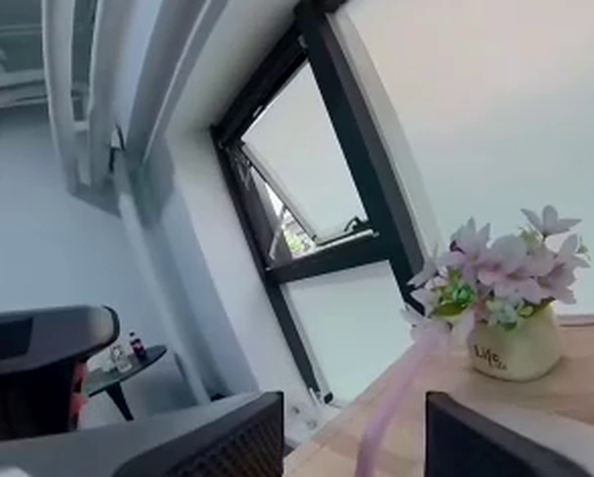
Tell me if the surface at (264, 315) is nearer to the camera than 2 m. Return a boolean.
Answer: true
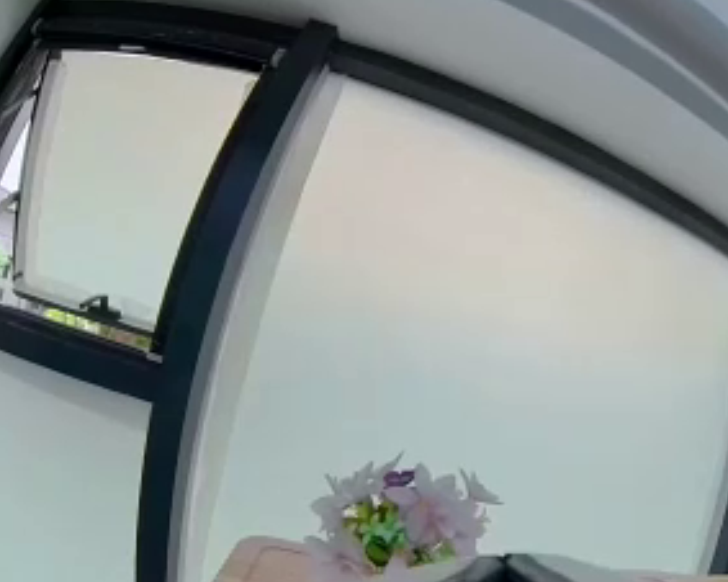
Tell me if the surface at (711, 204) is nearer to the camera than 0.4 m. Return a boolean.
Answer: false
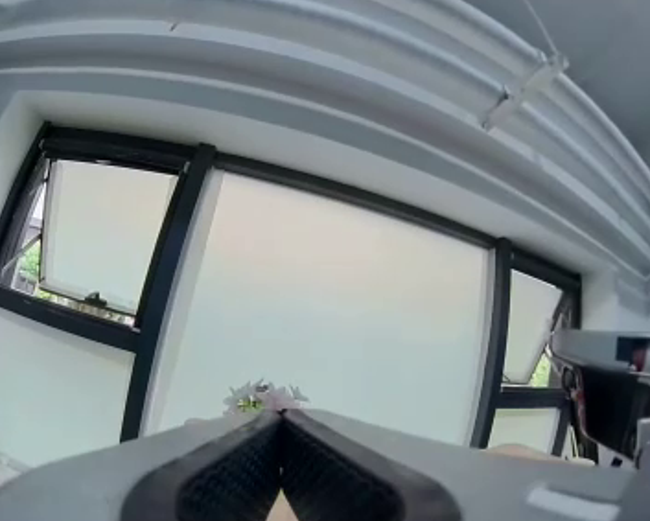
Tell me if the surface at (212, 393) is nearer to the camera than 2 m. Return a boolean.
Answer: true
